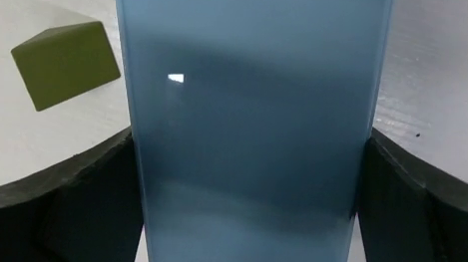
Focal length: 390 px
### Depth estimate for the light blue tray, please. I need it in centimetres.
9.9 centimeters

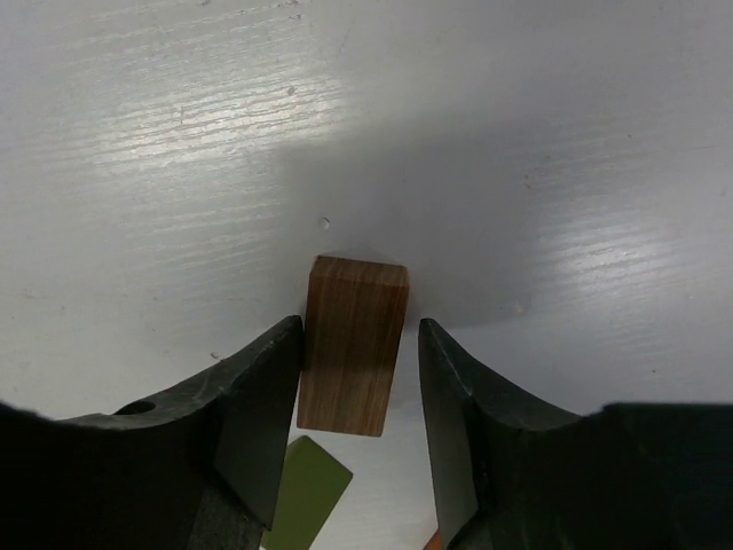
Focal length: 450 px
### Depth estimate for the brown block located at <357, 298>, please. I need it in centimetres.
13.4 centimeters

